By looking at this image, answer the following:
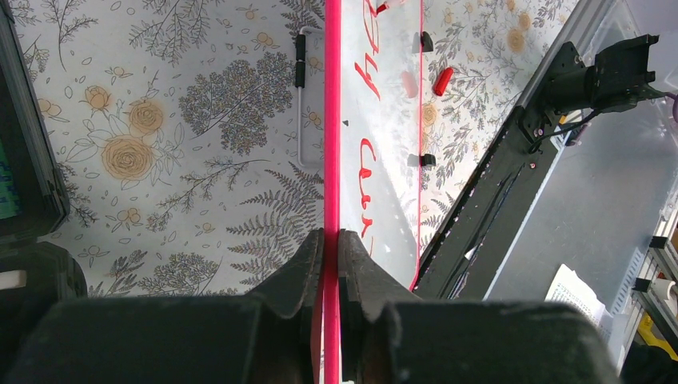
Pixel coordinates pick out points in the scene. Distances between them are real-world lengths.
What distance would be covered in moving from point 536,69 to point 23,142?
2.151 ft

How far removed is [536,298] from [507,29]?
440mm

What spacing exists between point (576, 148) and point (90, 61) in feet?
2.374

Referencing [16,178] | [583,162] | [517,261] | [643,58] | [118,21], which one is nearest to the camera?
[16,178]

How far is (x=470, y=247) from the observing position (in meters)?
0.502

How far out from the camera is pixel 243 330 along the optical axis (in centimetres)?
3.2

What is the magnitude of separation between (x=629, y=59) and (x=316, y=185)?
17.50 inches

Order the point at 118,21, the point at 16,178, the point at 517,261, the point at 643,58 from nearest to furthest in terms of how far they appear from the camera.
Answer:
1. the point at 16,178
2. the point at 118,21
3. the point at 643,58
4. the point at 517,261

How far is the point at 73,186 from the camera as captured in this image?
0.289m

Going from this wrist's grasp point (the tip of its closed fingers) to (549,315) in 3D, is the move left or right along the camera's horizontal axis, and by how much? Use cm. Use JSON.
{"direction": "right", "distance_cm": 2.2}

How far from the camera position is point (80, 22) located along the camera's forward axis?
28.8cm

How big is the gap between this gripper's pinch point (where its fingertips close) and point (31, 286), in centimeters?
22.5

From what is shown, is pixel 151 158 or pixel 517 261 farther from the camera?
pixel 517 261

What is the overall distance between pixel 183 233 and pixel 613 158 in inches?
30.90

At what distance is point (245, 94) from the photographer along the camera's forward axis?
0.351 meters

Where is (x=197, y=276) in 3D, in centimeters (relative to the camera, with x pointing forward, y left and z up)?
(33.5, 14.1, -7.9)

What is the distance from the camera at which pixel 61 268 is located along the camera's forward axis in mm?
231

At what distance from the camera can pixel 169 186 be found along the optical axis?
322 mm

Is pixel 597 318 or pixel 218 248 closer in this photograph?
pixel 218 248

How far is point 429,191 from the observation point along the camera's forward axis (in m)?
0.467

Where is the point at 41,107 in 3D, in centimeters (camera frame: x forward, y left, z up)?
(27.8, 24.5, 7.2)

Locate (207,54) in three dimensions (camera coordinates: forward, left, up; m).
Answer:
(0.334, 0.130, 0.138)

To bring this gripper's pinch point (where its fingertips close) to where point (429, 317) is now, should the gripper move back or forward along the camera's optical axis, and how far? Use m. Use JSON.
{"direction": "back", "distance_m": 0.117}

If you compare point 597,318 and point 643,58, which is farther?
point 597,318

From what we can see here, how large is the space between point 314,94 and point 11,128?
257mm

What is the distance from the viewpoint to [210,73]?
13.22 inches

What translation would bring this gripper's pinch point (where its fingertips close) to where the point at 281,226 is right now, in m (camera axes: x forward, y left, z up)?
(0.224, 0.062, -0.014)
